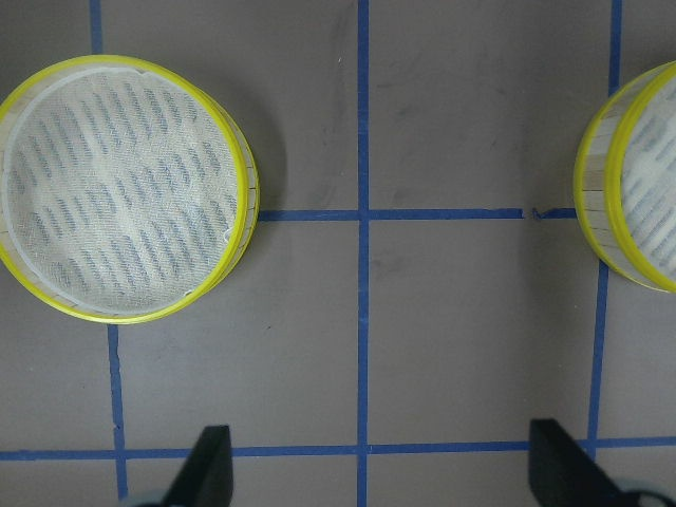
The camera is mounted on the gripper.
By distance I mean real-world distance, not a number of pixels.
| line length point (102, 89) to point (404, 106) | 263 millimetres |
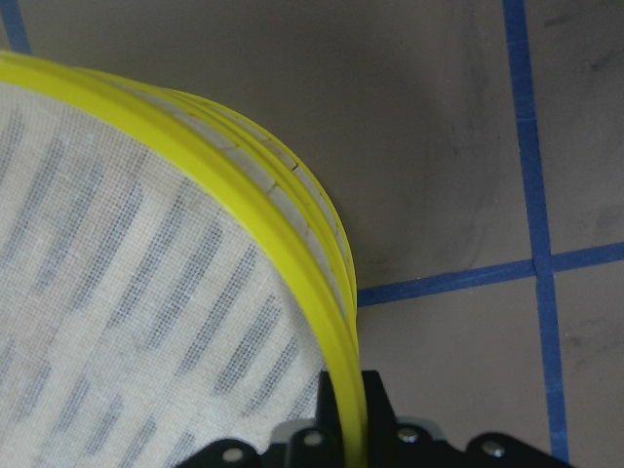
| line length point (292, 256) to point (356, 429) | 52 millimetres |
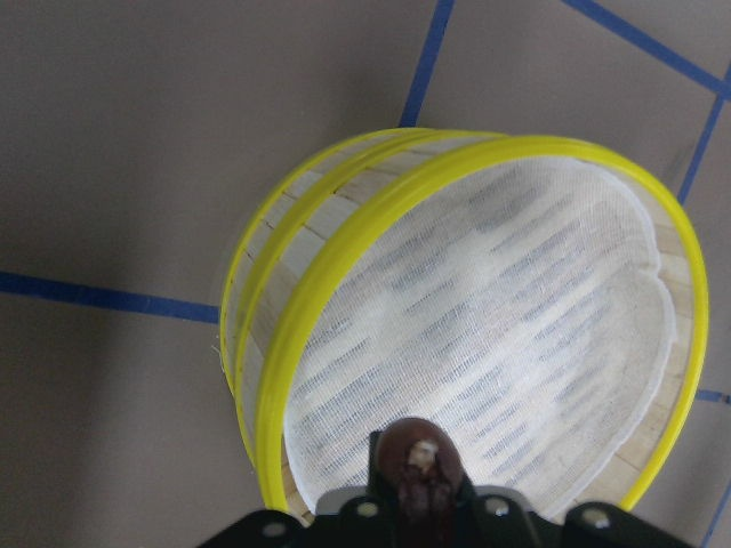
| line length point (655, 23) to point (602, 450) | 282 millimetres |
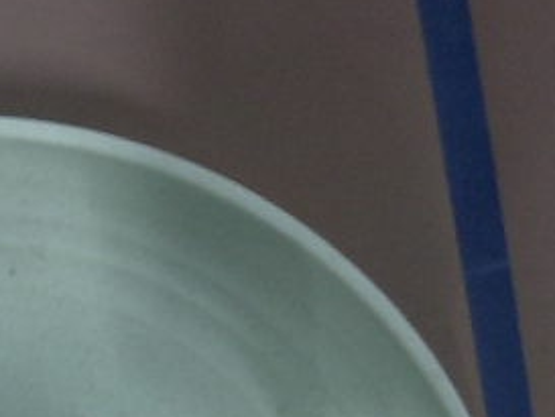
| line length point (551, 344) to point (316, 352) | 52 millimetres |
